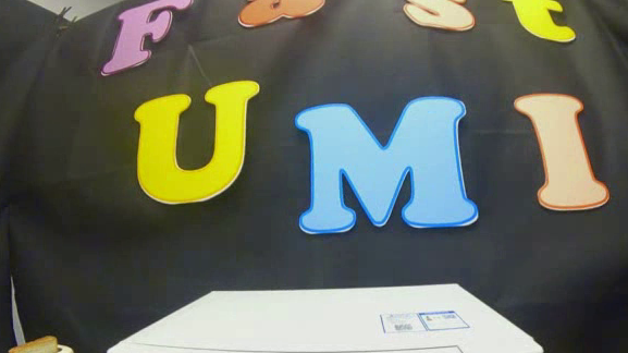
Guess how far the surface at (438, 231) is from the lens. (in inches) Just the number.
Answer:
24.3
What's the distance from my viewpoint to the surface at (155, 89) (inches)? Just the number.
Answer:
31.8
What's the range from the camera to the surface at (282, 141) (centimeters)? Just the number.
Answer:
72.6
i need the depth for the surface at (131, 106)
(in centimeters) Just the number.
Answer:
80.2
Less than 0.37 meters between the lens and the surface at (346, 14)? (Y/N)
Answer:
N
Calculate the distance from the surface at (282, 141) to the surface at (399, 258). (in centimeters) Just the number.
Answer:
35.3
